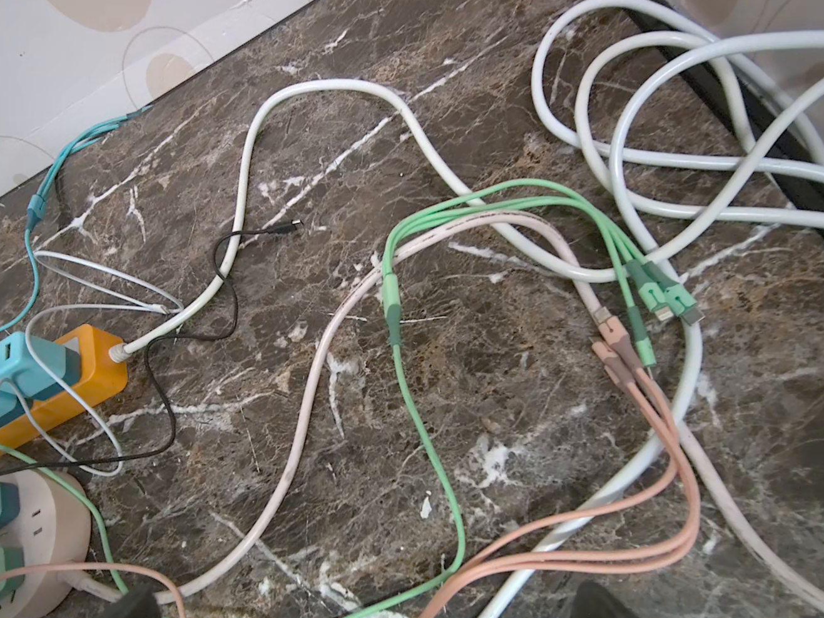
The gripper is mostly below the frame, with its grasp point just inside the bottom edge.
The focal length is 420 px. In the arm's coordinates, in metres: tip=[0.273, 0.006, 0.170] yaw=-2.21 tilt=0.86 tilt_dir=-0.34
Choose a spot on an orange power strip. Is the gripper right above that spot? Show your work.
Orange power strip: at (105, 375)
Spot straight below the gripper: (451, 557)
Error right in the image: about -0.256 m
Error up in the image: about 0.121 m
Image right, in the arm's axes = (cos(yaw), sin(yaw)) = (cos(-2.21), sin(-2.21)) = (-0.597, -0.803)
Image up, in the arm's axes = (-sin(yaw), cos(yaw)) = (0.803, -0.597)
Move = error right * image right + error up * image up = -0.256 * (-0.597, -0.803) + 0.121 * (0.803, -0.597) = (0.250, 0.133) m
Goal = tip + move = (0.273, 0.006) + (0.250, 0.133) = (0.523, 0.139) m
Length of the move = sqrt(0.250^2 + 0.133^2) = 0.283 m
Lined up (within 0.02 m)? 0.283 >= 0.02, so no
